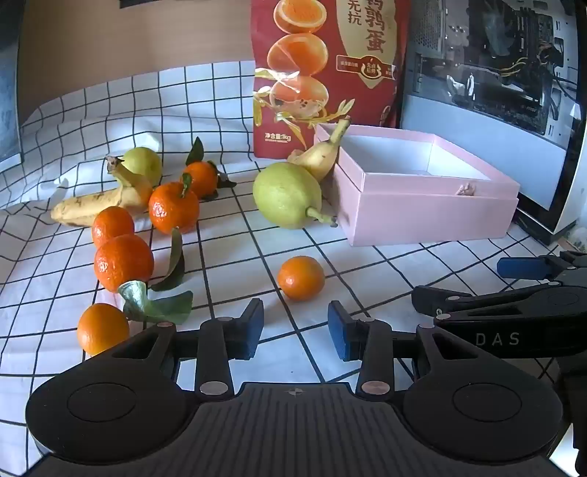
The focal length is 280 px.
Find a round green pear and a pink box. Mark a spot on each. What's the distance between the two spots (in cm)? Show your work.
Round green pear: pixel (286, 192), depth ≈ 22.1 cm
Pink box: pixel (394, 184), depth ≈ 20.2 cm
Gap across the image ≈ 8.5 cm
Depth gap = 22.1 - 20.2 = 1.9 cm
Straight-line distance = sqrt(gap across the image^2 + depth gap^2) = sqrt(8.5^2 + 1.9^2) = 8.7 cm
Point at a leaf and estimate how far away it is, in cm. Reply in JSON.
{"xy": [139, 308], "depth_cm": 15.3}
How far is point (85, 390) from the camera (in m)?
0.047
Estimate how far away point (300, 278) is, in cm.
16.8
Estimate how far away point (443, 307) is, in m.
0.146
